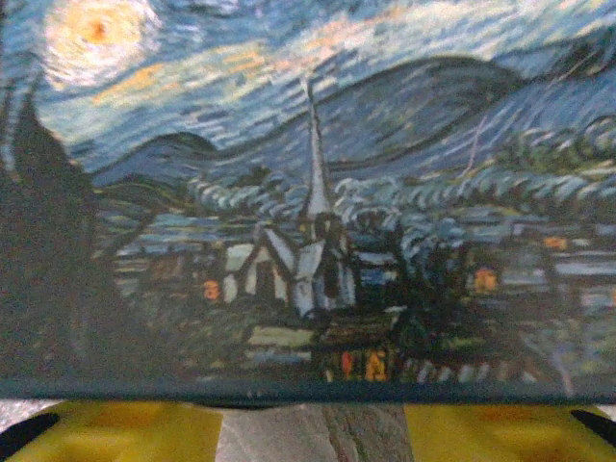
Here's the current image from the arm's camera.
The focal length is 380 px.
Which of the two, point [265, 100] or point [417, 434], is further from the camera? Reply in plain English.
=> Point [417, 434].
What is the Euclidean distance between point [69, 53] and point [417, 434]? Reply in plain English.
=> It comes to 4.0 inches.
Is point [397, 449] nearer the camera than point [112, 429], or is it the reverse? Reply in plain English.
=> Point [112, 429].
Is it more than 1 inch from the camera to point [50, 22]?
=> yes
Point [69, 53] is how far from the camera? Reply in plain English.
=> About 2.5 inches from the camera.
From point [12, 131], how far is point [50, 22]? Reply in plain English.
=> Somewhere around 0.8 inches.
